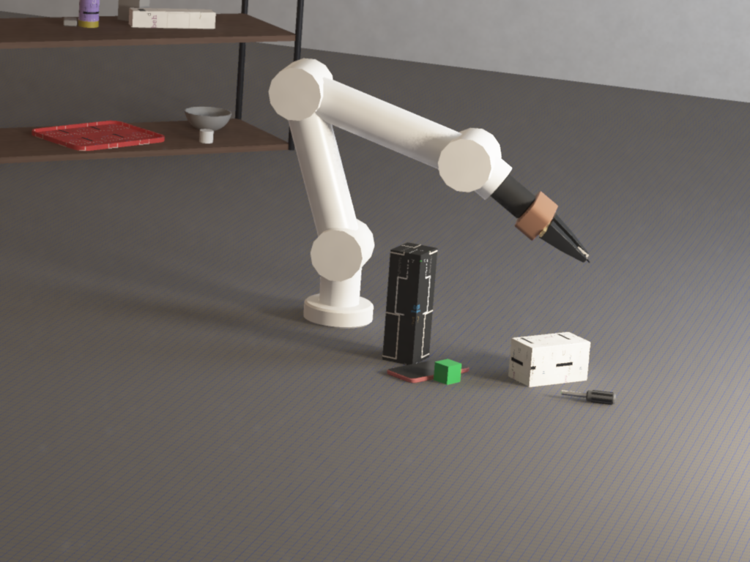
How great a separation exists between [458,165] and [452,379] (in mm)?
422

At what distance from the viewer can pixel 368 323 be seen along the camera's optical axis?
17.292 feet

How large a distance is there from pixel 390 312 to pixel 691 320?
2.446 ft

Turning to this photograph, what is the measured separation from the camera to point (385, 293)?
550.6cm

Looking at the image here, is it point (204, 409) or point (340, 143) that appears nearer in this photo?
point (204, 409)

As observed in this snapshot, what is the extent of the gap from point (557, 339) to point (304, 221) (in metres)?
1.167

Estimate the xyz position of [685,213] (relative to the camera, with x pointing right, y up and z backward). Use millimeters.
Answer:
(715, 156, -6372)

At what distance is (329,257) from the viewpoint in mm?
5217

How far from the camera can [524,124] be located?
7233mm

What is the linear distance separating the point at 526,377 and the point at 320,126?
638 mm

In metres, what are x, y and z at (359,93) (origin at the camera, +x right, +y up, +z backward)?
(-0.028, 0.352, -5.173)

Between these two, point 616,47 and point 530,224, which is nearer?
point 530,224

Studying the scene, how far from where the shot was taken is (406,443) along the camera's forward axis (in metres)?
4.599

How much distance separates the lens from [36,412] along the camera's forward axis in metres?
4.622

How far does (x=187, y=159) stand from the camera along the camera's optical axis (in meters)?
6.551

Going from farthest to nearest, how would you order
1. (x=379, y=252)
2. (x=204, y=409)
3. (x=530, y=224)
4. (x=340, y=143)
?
(x=340, y=143)
(x=379, y=252)
(x=530, y=224)
(x=204, y=409)

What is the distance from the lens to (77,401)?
469.5 centimetres
